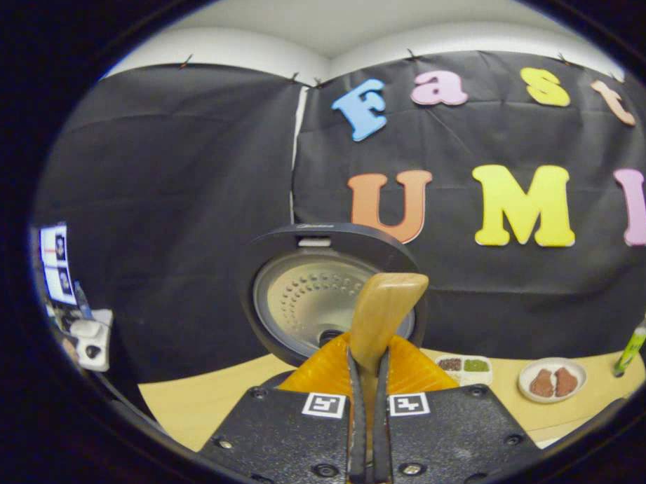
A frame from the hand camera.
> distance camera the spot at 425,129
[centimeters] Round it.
The spot at 425,129 sits about 66cm away.
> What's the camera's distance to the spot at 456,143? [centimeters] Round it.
The spot at 456,143 sits about 60cm away.
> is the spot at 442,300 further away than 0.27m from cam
Yes.
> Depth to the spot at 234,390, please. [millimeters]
The spot at 234,390 sits about 365mm away.
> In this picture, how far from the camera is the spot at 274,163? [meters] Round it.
0.90m, roughly.
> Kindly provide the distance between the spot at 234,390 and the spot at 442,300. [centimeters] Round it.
That's roughly 66cm.
